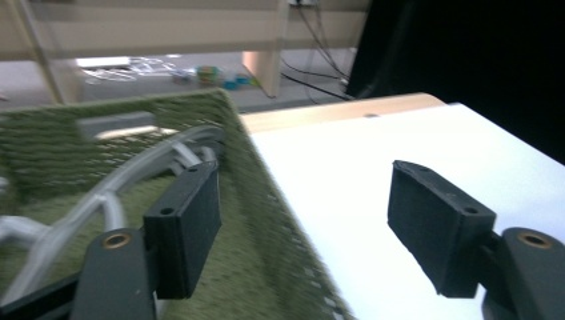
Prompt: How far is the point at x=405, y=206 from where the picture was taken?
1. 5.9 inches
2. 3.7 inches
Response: 2

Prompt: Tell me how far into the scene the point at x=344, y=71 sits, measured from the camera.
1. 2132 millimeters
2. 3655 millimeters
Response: 1

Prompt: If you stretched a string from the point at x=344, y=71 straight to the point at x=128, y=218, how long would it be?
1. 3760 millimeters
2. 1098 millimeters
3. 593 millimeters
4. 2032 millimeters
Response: 4

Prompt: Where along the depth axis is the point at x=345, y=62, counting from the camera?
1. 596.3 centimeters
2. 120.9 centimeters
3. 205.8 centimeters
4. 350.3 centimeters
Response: 3

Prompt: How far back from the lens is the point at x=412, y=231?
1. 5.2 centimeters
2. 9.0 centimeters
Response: 2

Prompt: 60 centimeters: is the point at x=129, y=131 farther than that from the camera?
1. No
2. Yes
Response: 1

